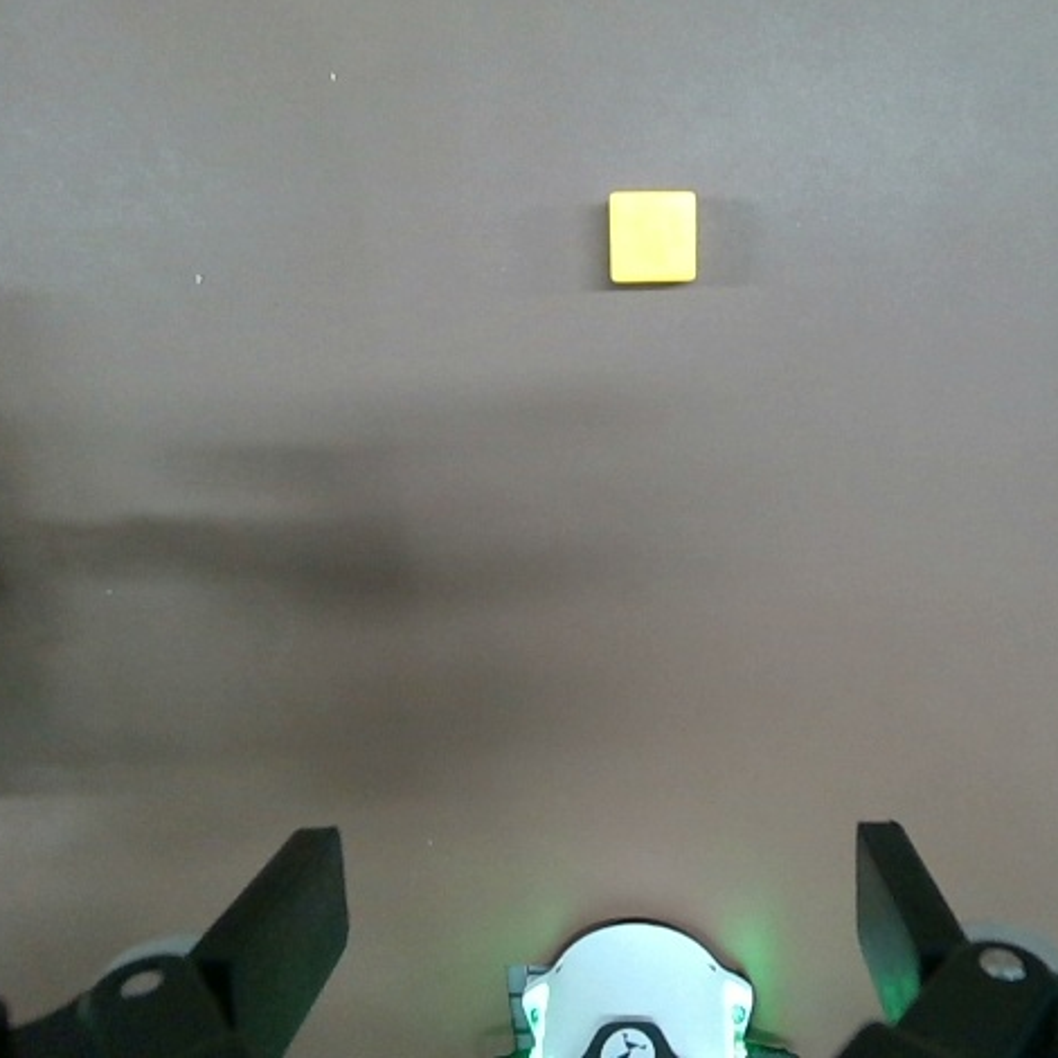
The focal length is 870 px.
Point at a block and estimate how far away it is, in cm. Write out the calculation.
Location: (653, 237)
Edge pixels: (652, 190), (652, 284)
Apparent size = 284 − 190 = 94 px
Physical size ≈ 5.3 cm
Depth = focal length × physical size / apparent size = 870 × 5.3 / 94 = 49.1 cm
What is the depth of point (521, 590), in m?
0.618
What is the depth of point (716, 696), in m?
0.640
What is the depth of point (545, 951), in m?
0.712
